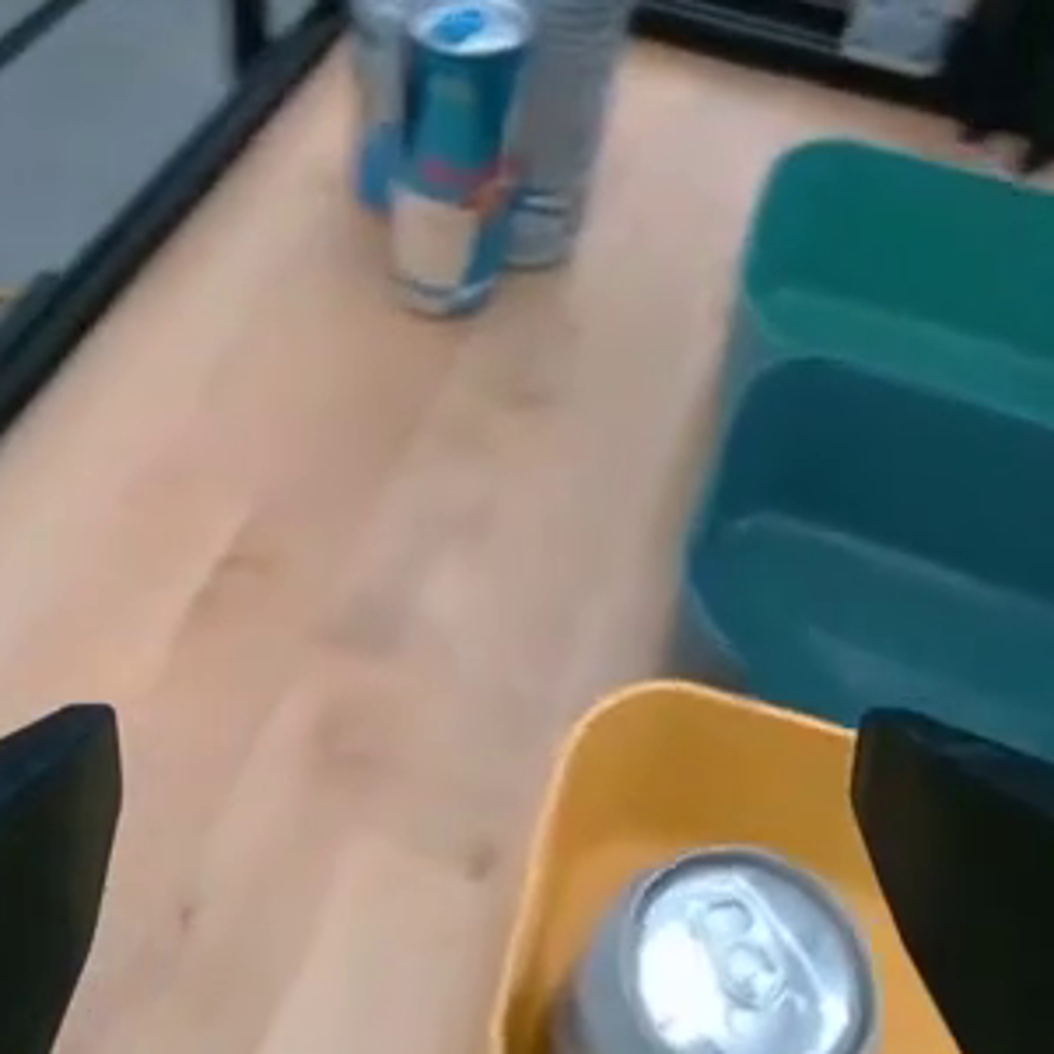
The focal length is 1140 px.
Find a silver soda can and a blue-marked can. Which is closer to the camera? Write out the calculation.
Silver soda can: pixel (719, 1006), depth ≈ 23.5 cm
Blue-marked can: pixel (470, 33), depth ≈ 43.8 cm
Comparison: 23.5 < 43.8
Closer: silver soda can
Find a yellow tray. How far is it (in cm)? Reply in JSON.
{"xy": [695, 768], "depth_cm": 35.8}
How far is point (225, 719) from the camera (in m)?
0.405
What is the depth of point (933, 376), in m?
0.525
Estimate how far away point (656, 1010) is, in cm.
23.4
